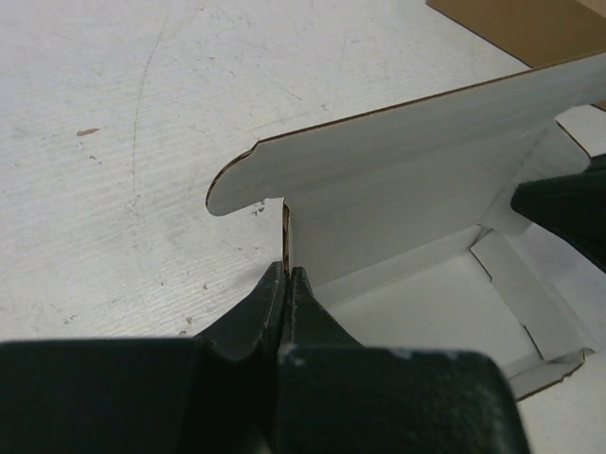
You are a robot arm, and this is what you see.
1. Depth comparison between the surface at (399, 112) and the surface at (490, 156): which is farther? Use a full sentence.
Of the surface at (399, 112) and the surface at (490, 156), the one farther from the camera is the surface at (490, 156).
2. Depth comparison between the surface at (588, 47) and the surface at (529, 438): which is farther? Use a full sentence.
Of the surface at (588, 47) and the surface at (529, 438), the one farther from the camera is the surface at (588, 47).
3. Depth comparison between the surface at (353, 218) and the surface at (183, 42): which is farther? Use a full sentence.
Of the surface at (353, 218) and the surface at (183, 42), the one farther from the camera is the surface at (183, 42).
